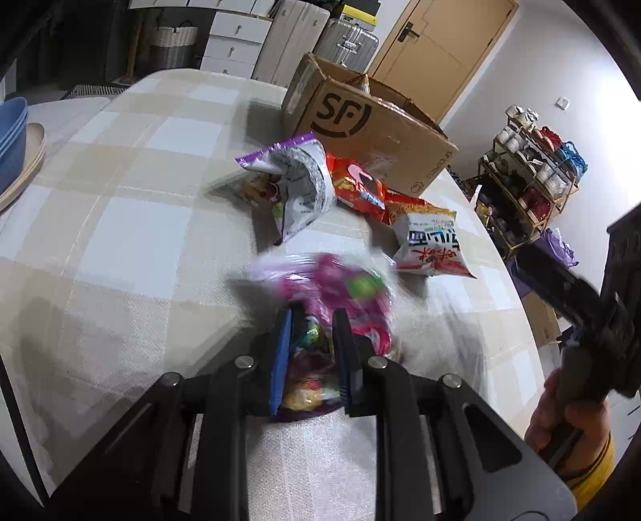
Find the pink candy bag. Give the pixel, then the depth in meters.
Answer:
(333,297), 0.144 meters

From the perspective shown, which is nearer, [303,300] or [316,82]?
[303,300]

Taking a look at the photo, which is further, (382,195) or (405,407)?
(382,195)

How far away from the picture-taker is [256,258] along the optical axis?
188mm

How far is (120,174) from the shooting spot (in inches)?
6.93

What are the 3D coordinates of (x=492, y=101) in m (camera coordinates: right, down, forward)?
(2.156, -1.864, 2.041)

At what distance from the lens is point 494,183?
1.877 metres

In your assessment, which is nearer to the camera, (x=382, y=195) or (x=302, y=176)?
(x=302, y=176)

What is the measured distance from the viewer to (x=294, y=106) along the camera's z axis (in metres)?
0.285

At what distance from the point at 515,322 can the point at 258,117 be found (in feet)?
1.804

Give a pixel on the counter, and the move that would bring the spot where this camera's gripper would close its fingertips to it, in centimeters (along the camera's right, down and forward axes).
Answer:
[132,241], offset (-14.5, -4.2, 1.9)

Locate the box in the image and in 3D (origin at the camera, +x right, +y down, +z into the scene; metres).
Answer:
(373, 128), at (0.064, -0.145, 0.262)

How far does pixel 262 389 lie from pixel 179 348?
9.2cm

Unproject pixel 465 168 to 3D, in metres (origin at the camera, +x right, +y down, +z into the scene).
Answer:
(1.794, -1.003, 2.503)

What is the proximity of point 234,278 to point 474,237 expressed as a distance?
1.452 feet

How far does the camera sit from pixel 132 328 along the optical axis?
11.7 cm

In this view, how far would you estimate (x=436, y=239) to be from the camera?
21.3 centimetres

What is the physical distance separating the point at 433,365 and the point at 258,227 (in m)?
0.203

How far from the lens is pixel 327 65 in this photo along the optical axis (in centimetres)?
31.3

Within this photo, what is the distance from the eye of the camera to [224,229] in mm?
192
